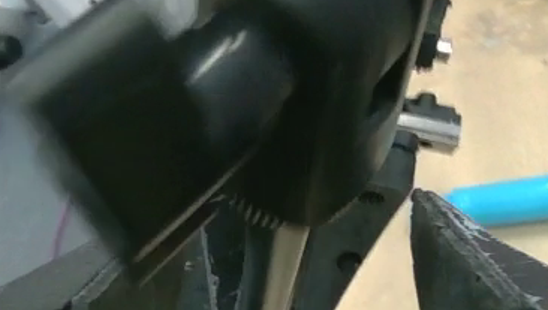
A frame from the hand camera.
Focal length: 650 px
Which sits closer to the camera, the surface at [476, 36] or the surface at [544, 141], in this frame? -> surface at [544, 141]
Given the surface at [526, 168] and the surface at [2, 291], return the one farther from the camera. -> surface at [526, 168]
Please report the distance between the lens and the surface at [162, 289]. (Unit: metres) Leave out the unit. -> 0.122
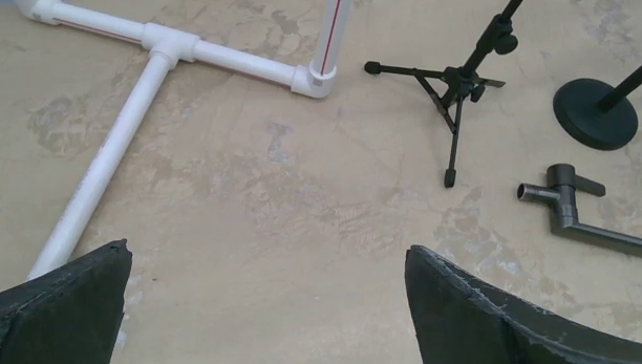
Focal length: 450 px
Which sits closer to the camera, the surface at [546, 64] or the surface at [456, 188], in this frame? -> surface at [456, 188]
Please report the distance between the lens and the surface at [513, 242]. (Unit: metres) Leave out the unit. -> 0.526
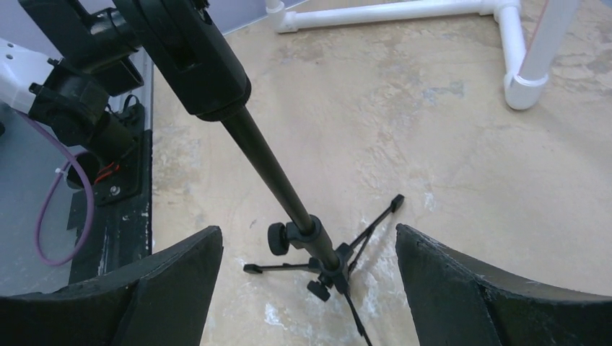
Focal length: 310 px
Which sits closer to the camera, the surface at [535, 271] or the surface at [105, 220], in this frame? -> surface at [535, 271]
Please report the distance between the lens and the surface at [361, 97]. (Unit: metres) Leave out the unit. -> 0.454
